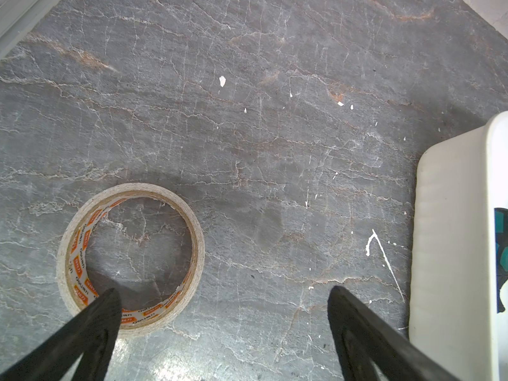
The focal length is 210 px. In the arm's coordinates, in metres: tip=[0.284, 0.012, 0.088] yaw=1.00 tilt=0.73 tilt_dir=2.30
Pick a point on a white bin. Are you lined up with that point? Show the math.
White bin: at (474, 170)
Where the gripper would land if lowered vertically: (202, 276)
Gap right in the image ≈ 0.216 m
Gap up in the image ≈ 0.079 m
Image right, in the arm's axes = (cos(yaw), sin(yaw)) = (cos(1.00), sin(1.00)) = (0.540, 0.841)
Image up, in the arm's axes = (-sin(yaw), cos(yaw)) = (-0.841, 0.540)
Move = gap right × image right + gap up × image up = 0.216 × (0.540, 0.841) + 0.079 × (-0.841, 0.540) = (0.050, 0.224) m
New position = tip + move = (0.284, 0.012) + (0.050, 0.224) = (0.334, 0.236) m
Length of the move = √(0.050² + 0.224²) = 0.230 m
Lined up (within 0.02 m)? 0.230 ≥ 0.02, so no
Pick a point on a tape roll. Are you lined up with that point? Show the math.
Tape roll: at (142, 322)
Where the gripper would land if lowered vertically: (202, 276)
Gap right in the image ≈ -0.041 m
Gap up in the image ≈ -0.021 m
Image right, in the arm's axes = (cos(yaw), sin(yaw)) = (cos(1.00), sin(1.00)) = (0.540, 0.841)
Image up, in the arm's axes = (-sin(yaw), cos(yaw)) = (-0.841, 0.540)
Move = gap right × image right + gap up × image up = -0.041 × (0.540, 0.841) + (-0.021) × (-0.841, 0.540) = (-0.004, -0.046) m
New position = tip + move = (0.284, 0.012) + (-0.004, -0.046) = (0.280, -0.034) m
Length of the move = √((-0.004)² + (-0.046)²) = 0.046 m
Lined up (within 0.02 m)? 0.046 ≥ 0.02, so no
